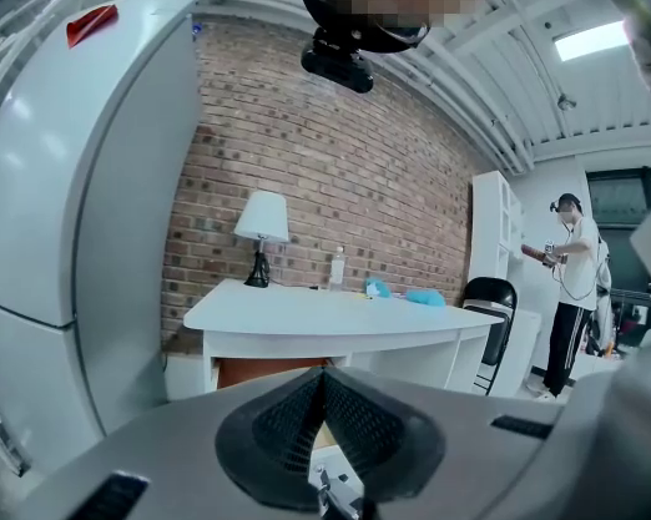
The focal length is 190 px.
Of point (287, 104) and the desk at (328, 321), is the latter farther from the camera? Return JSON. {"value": false}
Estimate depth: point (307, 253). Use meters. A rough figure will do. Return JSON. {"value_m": 0.95}
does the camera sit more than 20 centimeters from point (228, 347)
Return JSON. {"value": true}
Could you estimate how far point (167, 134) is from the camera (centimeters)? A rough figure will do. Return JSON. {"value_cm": 44}
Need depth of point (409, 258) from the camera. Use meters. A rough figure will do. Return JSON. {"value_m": 1.22}
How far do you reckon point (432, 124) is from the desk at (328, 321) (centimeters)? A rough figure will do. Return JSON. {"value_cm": 188}
